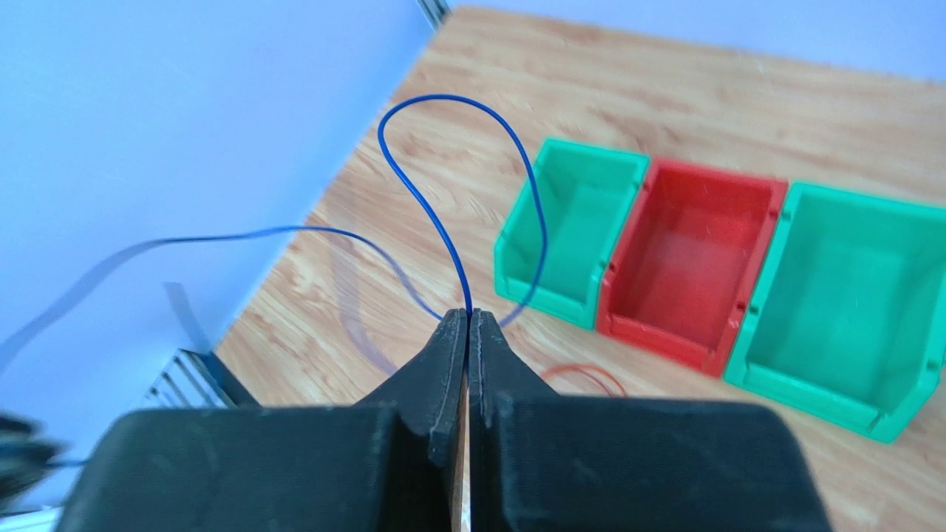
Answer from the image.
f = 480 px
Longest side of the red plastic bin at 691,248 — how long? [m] 0.181 meters
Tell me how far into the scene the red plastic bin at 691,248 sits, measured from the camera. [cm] 50.3 centimeters
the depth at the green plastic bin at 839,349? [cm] 41.8 centimeters
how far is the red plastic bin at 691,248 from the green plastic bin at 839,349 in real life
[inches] 6.1 inches
